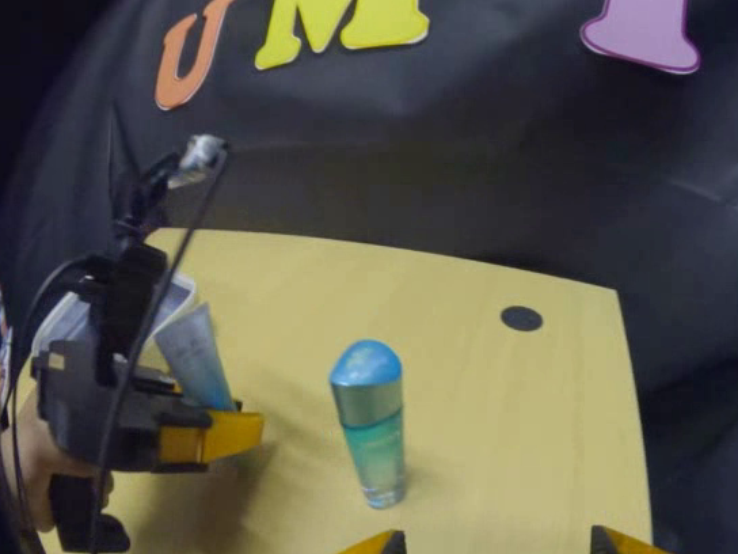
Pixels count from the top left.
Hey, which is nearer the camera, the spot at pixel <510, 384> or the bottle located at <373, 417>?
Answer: the bottle located at <373, 417>
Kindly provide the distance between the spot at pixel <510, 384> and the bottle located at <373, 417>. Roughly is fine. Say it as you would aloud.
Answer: two hundred thirty-six millimetres
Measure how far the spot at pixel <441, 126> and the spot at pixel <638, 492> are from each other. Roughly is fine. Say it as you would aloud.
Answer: five hundred seventy-nine millimetres
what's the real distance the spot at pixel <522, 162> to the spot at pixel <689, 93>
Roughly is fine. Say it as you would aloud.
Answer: two hundred sixty-six millimetres
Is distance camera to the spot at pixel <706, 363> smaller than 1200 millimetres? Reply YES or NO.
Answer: YES
